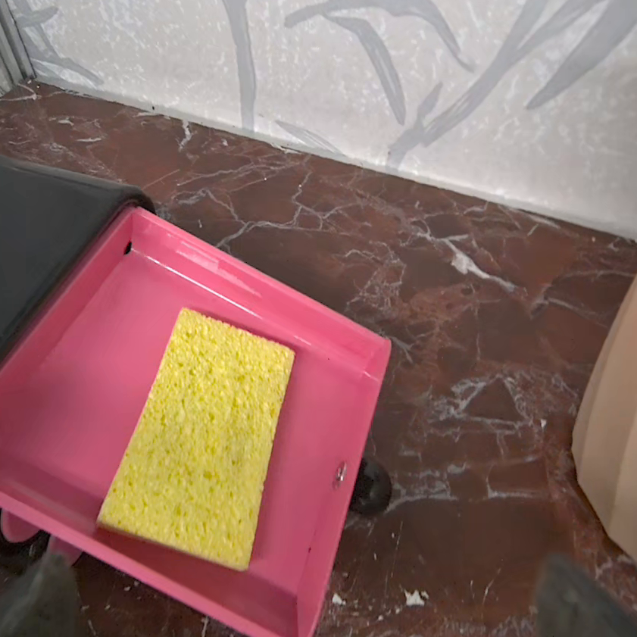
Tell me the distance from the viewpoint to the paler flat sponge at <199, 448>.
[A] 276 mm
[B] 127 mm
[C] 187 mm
[A] 276 mm
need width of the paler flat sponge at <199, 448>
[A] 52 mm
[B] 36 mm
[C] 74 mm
[C] 74 mm
